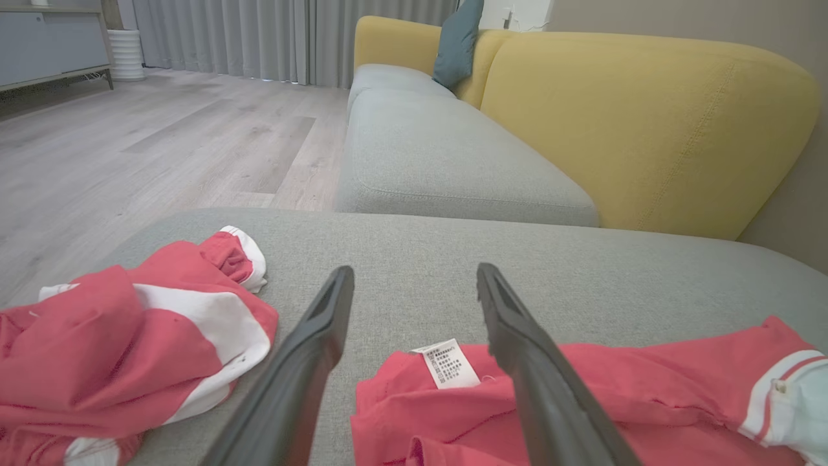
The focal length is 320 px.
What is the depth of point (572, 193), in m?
0.689
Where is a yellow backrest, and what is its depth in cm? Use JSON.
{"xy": [671, 120], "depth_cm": 58.1}
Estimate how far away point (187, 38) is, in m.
2.945
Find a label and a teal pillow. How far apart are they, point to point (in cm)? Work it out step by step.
Label: at (453, 374), depth ≈ 19.8 cm
Teal pillow: at (458, 34), depth ≈ 165.3 cm
Difference across the image ≈ 122.8 cm
Depth difference = 165.3 - 19.8 = 145.5 cm
Distance = sqrt(difference across the image^2 + depth difference^2) = sqrt(122.8^2 + 145.5^2) = 190.4 cm
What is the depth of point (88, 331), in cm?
13.8
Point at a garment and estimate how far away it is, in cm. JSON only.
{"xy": [127, 353], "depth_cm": 15.8}
